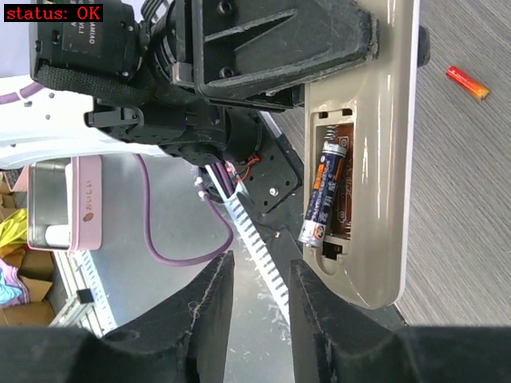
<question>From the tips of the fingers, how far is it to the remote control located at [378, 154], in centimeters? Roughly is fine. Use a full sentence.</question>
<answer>Distance from the claw tips to the remote control located at [378, 154] is estimated at 6 cm.</answer>
